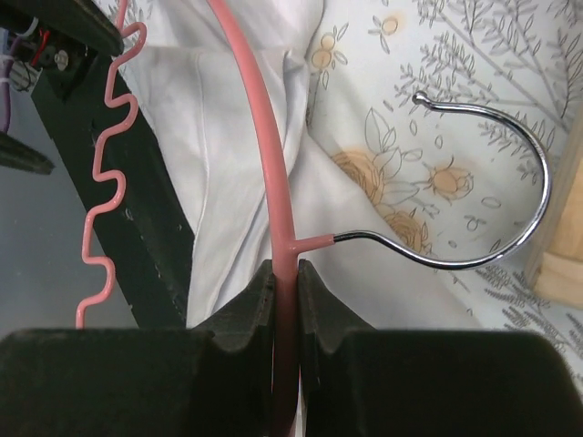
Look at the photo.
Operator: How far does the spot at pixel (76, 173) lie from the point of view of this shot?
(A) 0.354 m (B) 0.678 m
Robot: A
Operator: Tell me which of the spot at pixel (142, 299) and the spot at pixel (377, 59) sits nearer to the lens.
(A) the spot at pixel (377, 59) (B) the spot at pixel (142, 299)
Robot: A
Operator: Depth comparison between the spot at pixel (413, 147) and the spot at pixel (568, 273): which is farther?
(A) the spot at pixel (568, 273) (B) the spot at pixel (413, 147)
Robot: B
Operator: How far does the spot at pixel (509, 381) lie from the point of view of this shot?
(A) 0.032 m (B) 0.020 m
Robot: A
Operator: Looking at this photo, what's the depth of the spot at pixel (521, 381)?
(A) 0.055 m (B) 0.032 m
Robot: B
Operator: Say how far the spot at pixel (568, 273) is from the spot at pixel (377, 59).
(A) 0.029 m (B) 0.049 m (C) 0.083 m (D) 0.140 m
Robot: D
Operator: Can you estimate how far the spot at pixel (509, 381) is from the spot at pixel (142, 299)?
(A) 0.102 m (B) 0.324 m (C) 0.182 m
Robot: B
